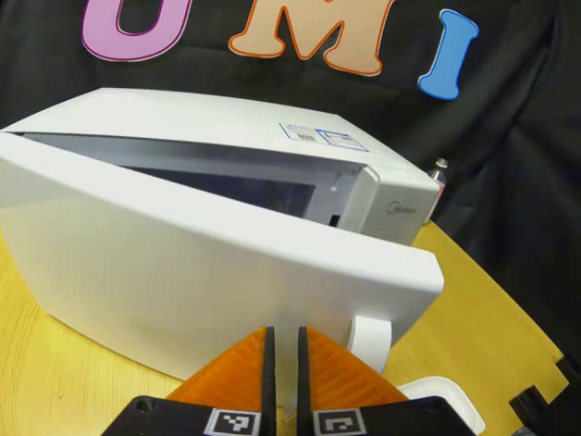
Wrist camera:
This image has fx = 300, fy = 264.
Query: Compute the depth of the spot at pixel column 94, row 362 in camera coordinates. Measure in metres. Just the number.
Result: 0.236
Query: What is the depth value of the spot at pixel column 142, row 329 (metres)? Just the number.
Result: 0.185
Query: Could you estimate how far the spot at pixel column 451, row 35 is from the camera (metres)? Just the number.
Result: 0.520
